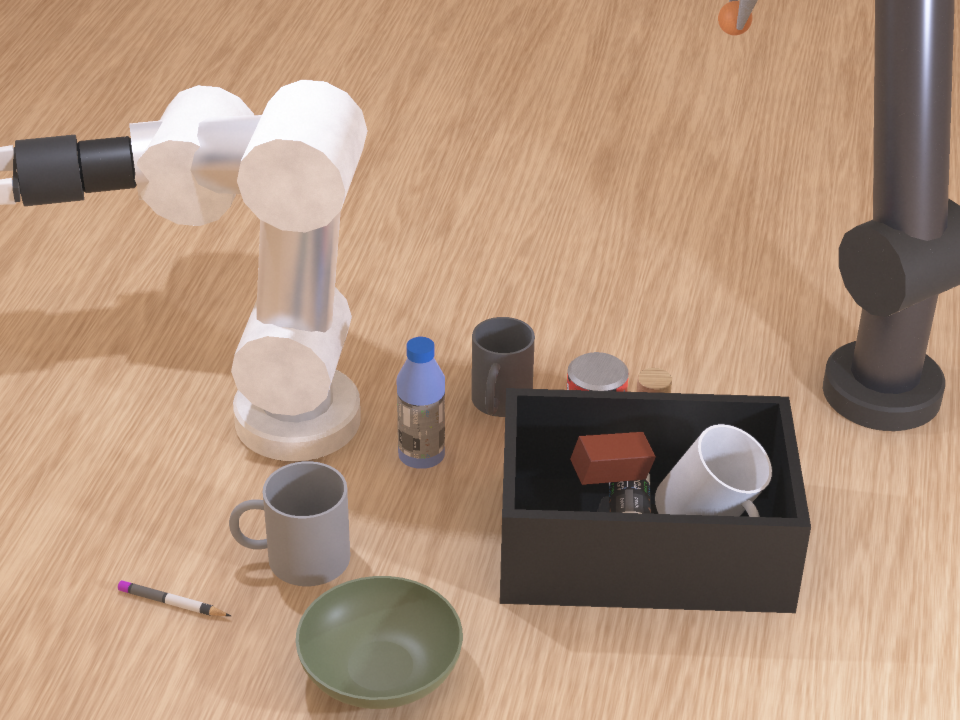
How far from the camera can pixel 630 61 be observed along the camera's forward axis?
105.17 inches

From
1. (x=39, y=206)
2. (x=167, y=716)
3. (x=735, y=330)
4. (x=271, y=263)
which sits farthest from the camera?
(x=39, y=206)

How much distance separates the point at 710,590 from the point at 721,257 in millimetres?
634

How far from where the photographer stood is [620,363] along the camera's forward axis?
1884mm

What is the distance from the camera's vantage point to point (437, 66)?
8.699 ft

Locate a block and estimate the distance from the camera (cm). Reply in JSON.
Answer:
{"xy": [612, 457], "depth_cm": 178.5}

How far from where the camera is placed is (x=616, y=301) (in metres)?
2.18

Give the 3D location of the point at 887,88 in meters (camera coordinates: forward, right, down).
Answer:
(1.800, 0.421, -0.281)

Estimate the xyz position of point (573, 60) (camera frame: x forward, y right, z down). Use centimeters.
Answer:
(267.2, 14.3, -45.9)

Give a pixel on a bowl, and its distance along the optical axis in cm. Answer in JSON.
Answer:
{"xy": [379, 641], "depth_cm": 172.0}

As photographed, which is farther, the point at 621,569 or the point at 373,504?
the point at 373,504

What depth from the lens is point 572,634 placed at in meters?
1.74

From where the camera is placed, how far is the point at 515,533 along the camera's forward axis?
1707 mm

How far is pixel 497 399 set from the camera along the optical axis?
6.508ft

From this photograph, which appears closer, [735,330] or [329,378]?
[329,378]

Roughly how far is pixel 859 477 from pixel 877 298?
0.654ft

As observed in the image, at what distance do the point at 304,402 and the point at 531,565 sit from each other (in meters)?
0.33

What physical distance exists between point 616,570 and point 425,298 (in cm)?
56.8

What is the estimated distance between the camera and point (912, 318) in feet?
6.30
